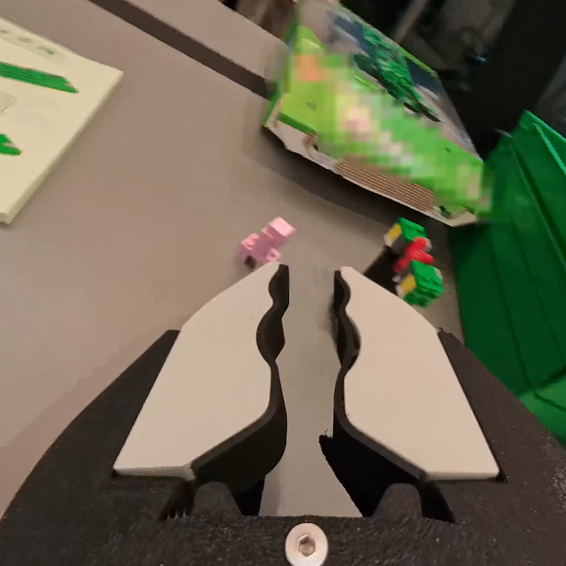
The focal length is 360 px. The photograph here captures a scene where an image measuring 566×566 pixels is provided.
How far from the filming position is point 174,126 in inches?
12.01

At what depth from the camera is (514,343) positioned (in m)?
0.24

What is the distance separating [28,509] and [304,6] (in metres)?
0.47

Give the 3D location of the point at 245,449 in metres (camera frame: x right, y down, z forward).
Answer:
(-0.006, 0.031, 0.067)

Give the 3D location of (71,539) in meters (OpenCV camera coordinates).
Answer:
(-0.031, 0.038, 0.055)

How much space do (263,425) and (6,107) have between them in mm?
270

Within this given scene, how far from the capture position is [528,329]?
0.23m

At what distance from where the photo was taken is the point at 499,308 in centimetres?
27.1

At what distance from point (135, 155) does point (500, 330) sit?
294 millimetres

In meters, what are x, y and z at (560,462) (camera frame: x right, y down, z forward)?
(0.050, 0.032, 0.059)

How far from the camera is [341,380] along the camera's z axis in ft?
0.26

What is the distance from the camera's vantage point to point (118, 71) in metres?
0.31

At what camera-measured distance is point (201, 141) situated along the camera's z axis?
30.8 cm

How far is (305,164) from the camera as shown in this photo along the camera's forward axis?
35.9 cm

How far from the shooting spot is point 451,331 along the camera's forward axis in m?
0.30

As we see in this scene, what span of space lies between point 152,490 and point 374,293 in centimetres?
7.5
